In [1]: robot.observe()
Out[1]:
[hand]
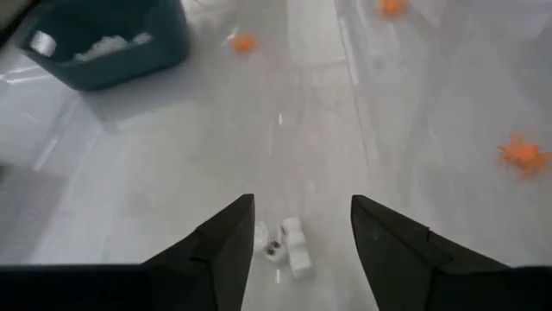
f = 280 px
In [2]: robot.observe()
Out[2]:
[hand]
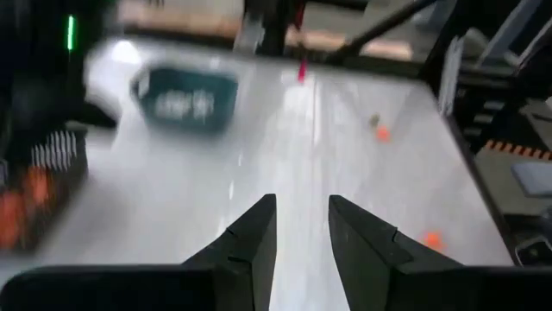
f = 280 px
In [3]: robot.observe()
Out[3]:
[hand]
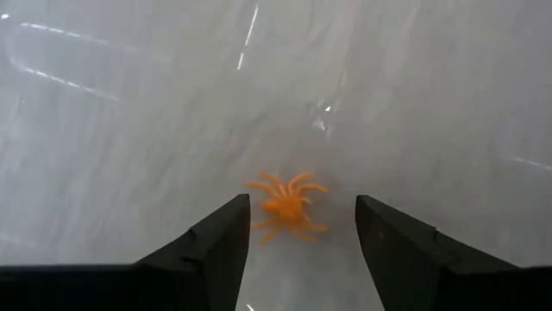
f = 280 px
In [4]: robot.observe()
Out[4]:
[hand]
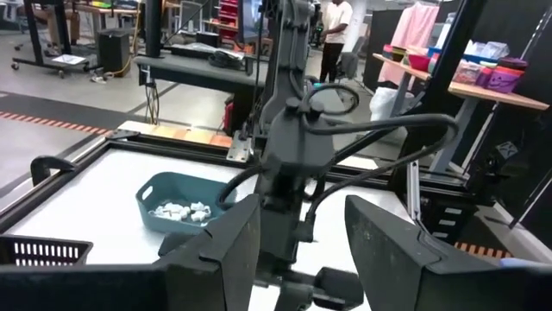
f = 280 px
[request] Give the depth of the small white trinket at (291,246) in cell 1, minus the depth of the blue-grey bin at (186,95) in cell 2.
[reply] -32.5 centimeters
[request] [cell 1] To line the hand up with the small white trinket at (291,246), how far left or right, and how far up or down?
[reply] 0.3 centimeters left; 4.4 centimeters down
